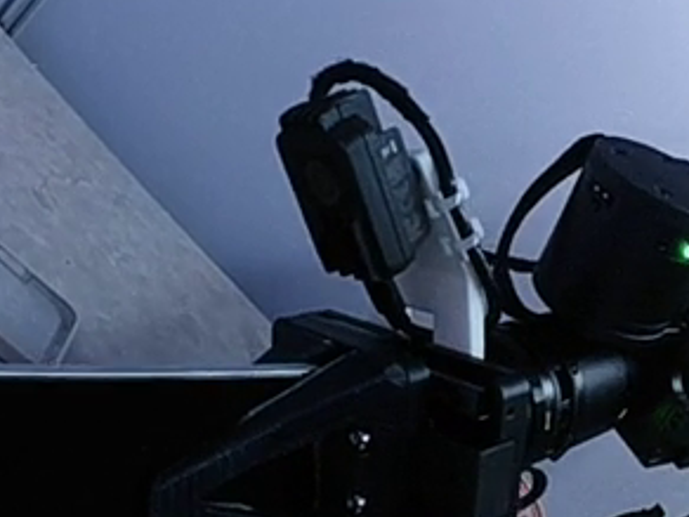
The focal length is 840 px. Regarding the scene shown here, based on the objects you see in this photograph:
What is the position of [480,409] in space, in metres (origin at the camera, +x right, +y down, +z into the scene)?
(0.039, 0.044, 0.238)

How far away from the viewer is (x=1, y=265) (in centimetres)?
45.1

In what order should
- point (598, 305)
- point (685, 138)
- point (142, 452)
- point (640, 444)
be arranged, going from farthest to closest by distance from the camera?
point (685, 138) > point (640, 444) > point (598, 305) > point (142, 452)

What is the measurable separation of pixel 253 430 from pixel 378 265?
6.0 cm

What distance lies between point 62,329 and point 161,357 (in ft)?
0.292

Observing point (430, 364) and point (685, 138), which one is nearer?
point (430, 364)

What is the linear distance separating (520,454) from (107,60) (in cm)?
69.3

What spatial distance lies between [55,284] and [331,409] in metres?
0.315

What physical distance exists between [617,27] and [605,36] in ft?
0.047

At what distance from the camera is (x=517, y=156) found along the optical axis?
0.746 metres

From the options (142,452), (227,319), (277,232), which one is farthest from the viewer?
(277,232)

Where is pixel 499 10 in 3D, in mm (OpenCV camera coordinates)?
(144, -225, 733)

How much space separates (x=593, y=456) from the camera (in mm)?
765

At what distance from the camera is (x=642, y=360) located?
31.1cm

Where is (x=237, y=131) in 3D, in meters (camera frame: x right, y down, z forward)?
(-0.104, -0.122, 0.793)

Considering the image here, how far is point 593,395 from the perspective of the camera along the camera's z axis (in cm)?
30.1

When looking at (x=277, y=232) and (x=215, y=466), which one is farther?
(x=277, y=232)

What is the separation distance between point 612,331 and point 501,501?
0.089m

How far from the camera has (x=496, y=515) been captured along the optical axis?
0.784 feet

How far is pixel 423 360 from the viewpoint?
255 mm

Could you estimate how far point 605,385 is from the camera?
0.998ft

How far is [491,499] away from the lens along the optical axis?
0.236 metres

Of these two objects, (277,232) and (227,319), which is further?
(277,232)
